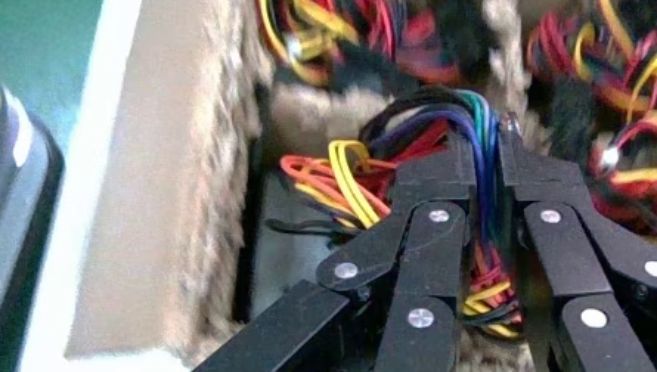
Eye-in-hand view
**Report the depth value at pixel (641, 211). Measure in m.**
0.227 metres

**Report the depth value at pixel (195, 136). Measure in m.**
0.185 metres

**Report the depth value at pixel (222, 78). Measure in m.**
0.191 metres

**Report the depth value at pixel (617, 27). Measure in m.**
0.235 metres

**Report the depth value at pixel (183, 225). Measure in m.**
0.181 metres

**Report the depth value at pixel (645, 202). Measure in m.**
0.232 metres

